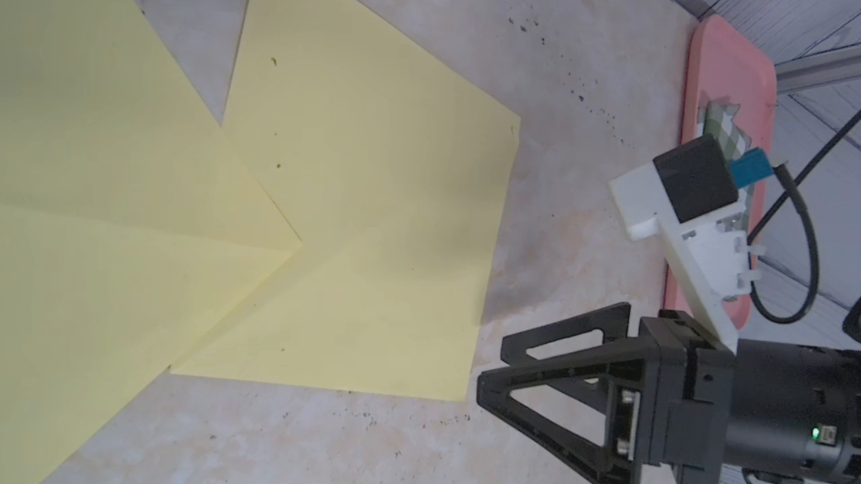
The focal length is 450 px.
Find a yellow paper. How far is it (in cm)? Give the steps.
Location: (373, 142)
Endpoints: (317, 386), (392, 28)
Apparent size = sqrt((392 - 317)^2 + (386 - 28)^2) = 366 px
True size: about 19.0 cm
Depth = focal length * true size / apparent size = 450 * 19.0 / 366 = 23.4 cm
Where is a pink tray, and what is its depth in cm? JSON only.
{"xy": [732, 72], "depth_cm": 48.1}
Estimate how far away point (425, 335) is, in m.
0.29
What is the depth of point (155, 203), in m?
0.19
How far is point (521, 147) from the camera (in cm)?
32.2
